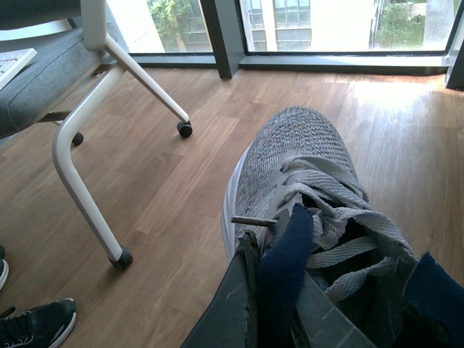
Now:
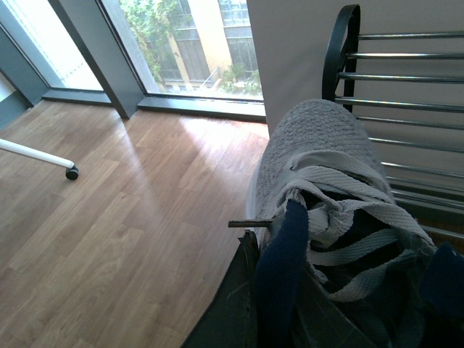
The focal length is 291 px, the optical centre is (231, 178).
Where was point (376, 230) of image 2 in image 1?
on the gripper
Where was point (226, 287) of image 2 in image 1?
on the gripper
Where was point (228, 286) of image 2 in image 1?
on the gripper
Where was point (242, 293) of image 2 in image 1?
on the gripper
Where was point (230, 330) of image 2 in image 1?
on the gripper
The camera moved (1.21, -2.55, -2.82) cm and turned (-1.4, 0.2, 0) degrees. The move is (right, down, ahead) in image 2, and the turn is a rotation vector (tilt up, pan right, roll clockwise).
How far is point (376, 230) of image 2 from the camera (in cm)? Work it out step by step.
Same point in image 1: it moves with the camera, so can't triangulate
Estimated depth ≈ 11.0 cm
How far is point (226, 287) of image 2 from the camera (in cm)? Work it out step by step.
Same point in image 1: it moves with the camera, so can't triangulate
Estimated depth ≈ 6.9 cm
